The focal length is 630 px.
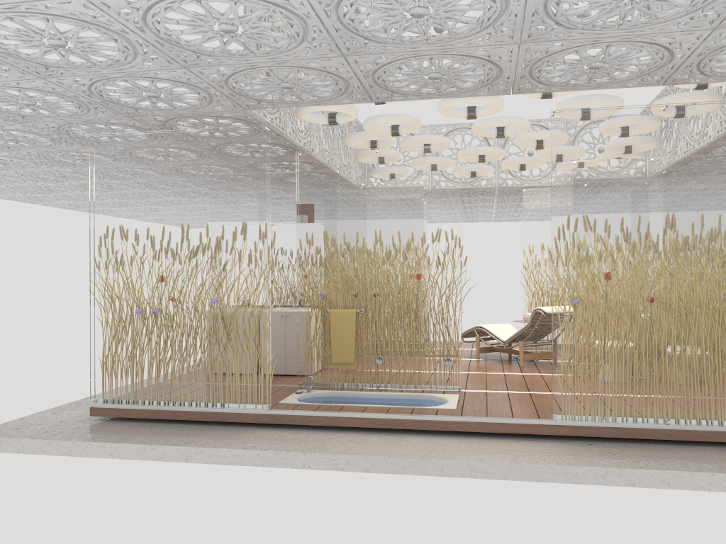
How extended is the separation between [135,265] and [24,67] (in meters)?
1.99

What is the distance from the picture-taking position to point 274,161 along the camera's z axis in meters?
8.56

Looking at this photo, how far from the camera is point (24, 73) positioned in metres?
4.84

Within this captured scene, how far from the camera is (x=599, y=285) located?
17.0 feet

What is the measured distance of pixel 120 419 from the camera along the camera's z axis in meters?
6.14

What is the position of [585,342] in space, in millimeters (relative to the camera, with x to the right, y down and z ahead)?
(1840, 584, 5205)

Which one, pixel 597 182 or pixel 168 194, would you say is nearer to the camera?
pixel 597 182

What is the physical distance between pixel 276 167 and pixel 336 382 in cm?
361

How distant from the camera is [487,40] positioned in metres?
4.20

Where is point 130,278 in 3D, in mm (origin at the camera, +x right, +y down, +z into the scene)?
(-2213, 57, 5991)

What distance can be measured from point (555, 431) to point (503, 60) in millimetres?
3019

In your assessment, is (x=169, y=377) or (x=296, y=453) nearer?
(x=296, y=453)

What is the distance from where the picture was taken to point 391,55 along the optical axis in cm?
447

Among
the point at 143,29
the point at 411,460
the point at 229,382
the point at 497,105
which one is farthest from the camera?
the point at 497,105

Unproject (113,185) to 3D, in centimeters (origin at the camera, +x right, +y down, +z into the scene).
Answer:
(-239, -83, 603)

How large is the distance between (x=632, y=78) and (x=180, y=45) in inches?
136

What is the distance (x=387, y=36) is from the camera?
4115 millimetres

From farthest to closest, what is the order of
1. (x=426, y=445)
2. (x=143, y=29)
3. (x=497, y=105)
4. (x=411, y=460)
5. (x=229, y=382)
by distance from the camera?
(x=497, y=105) > (x=229, y=382) > (x=426, y=445) > (x=411, y=460) > (x=143, y=29)

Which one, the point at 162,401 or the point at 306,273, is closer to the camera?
the point at 162,401

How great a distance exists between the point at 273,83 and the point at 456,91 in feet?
5.08

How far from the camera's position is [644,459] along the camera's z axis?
15.5 feet

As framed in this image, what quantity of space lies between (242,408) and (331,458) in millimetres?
1233

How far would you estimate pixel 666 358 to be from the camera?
16.7ft
